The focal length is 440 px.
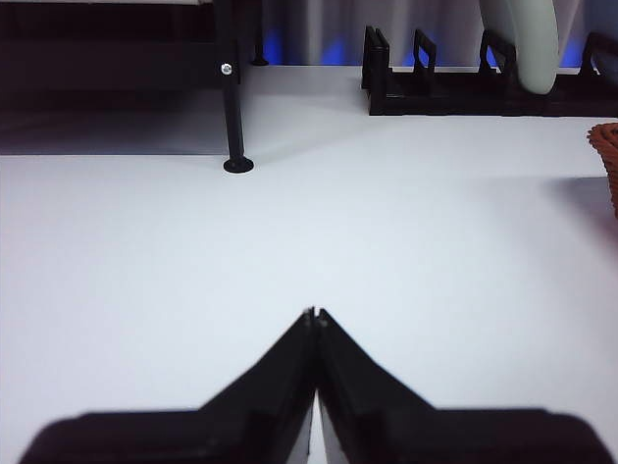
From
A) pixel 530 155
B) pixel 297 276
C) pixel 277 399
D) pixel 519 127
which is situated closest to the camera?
pixel 277 399

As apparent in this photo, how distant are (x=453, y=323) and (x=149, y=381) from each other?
0.18m

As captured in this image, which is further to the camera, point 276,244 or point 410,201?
point 410,201

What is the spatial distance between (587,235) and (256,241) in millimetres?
255

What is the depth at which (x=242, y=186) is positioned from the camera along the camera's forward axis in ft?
1.33

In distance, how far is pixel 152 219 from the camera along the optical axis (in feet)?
1.19

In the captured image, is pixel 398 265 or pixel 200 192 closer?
pixel 398 265

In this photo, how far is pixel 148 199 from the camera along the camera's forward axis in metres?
0.39

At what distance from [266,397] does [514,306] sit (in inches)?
9.58

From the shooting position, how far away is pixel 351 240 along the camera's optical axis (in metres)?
0.34

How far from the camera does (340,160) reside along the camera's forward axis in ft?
1.48

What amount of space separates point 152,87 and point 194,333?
0.22 metres

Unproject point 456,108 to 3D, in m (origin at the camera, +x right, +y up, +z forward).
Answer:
(0.182, 0.153, 0.550)

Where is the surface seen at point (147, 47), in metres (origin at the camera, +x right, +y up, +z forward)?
(-0.127, 0.145, 0.355)

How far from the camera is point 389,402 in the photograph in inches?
3.12

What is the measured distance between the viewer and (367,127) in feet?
1.71

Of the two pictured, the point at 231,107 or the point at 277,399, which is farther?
the point at 231,107

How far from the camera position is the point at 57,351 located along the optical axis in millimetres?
253

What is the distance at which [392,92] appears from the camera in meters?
0.56

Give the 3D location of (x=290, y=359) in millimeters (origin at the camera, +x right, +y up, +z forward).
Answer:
(-4, -28, 97)

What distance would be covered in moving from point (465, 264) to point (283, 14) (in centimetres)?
57.5

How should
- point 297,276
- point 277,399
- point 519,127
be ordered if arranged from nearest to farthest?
point 277,399, point 297,276, point 519,127

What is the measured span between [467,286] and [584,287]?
0.08 meters
